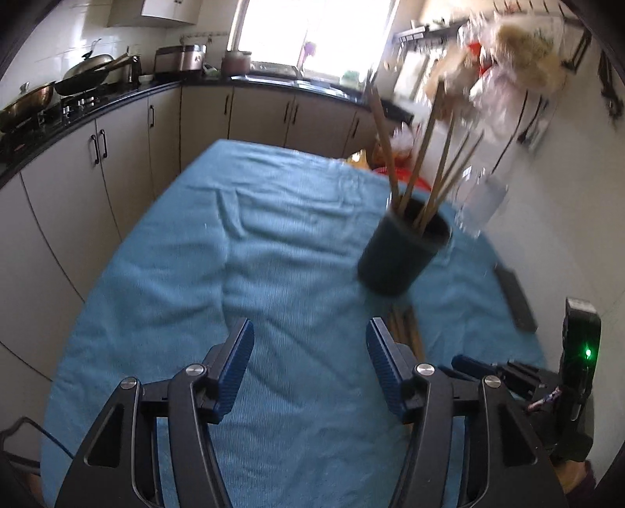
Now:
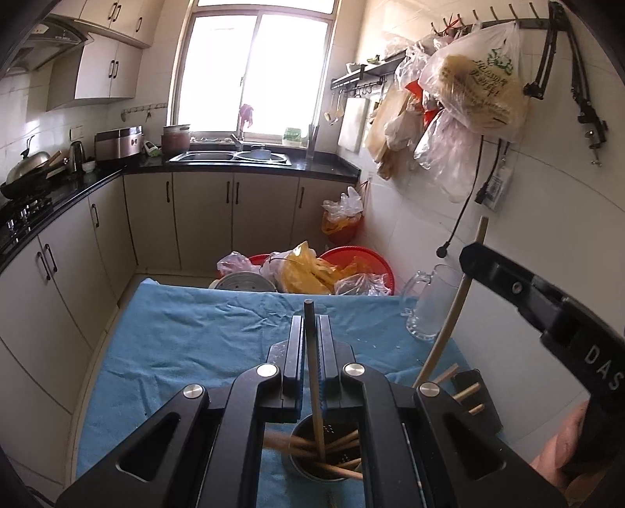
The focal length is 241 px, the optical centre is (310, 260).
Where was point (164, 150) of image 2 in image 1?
[223, 71]
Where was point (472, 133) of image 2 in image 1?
[518, 88]
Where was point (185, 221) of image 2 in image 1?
[239, 134]
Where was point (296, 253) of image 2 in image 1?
[355, 159]
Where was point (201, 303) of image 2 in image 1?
[282, 156]
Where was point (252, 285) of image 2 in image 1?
hidden
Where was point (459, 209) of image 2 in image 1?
[502, 146]
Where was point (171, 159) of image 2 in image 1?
[231, 78]
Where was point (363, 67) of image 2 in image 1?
[427, 26]
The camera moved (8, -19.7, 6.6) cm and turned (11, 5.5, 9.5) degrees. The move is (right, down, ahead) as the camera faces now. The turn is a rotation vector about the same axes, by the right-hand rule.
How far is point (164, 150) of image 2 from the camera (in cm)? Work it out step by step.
In image 1: (223, 71)
Lens distortion: too large to triangulate
Depth ≈ 132.0 cm
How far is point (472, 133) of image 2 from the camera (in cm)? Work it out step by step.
In image 1: (518, 88)
Lens distortion: too large to triangulate
Depth ≈ 46.8 cm
